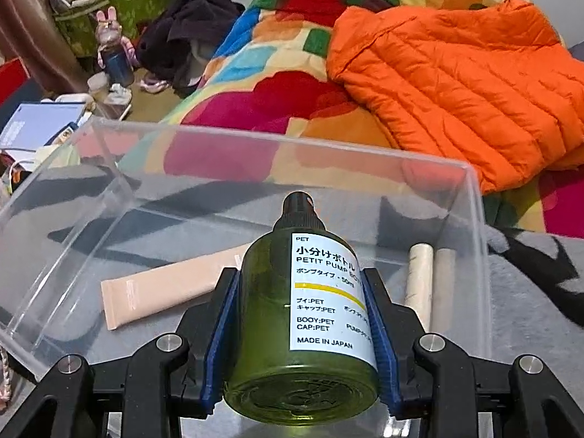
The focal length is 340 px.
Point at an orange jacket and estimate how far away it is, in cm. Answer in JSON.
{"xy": [488, 89], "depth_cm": 36.8}
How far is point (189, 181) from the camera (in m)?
0.227
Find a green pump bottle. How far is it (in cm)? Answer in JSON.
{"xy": [304, 367], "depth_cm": 7.2}
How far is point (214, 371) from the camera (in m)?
0.071
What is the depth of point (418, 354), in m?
0.071
